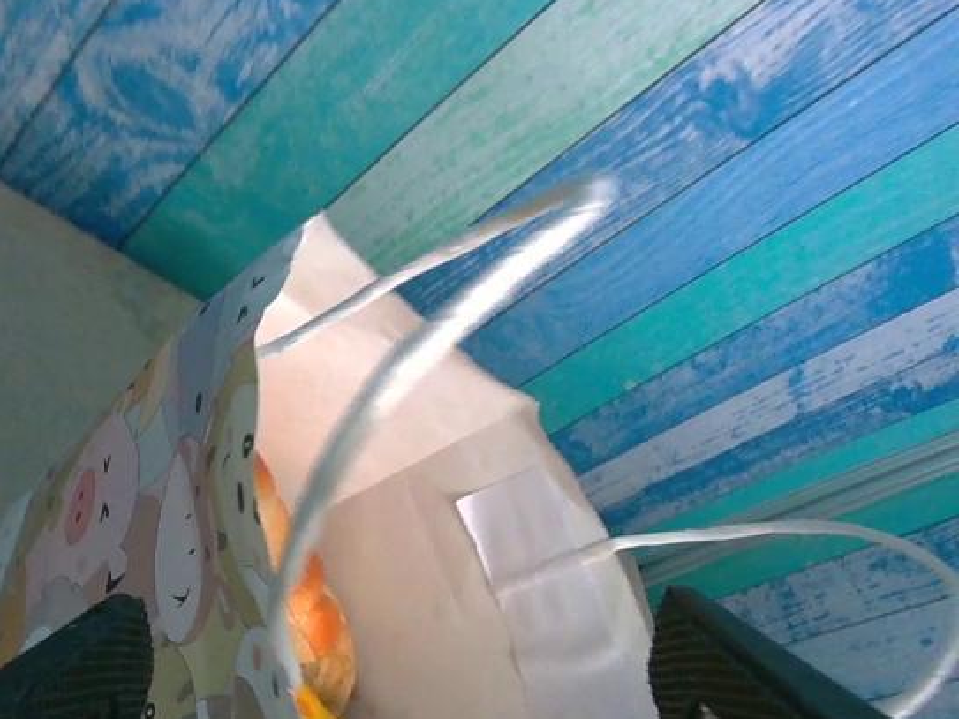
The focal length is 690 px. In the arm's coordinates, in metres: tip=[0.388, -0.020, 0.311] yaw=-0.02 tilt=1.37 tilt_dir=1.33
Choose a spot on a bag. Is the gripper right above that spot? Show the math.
Bag: at (536, 670)
Going straight down, the gripper lands: below the picture
Gap right in the picture ~ 0.141 m
Gap up in the picture ~ 0.060 m
Picture right, in the arm's axes = (cos(yaw), sin(yaw)) = (cos(-0.02), sin(-0.02)) = (1.000, -0.020)
Picture up, in the arm's axes = (-sin(yaw), cos(yaw)) = (0.020, 1.000)
Move = gap right * picture right + gap up * picture up = 0.141 * (1.000, -0.020) + 0.060 * (0.020, 1.000) = (0.142, 0.057) m
New position = tip + move = (0.388, -0.020) + (0.142, 0.057) = (0.530, 0.037) m
Length of the move = sqrt(0.142**2 + 0.057**2) = 0.153 m
Lined up (within 0.02 m)? 0.153 >= 0.02, so no
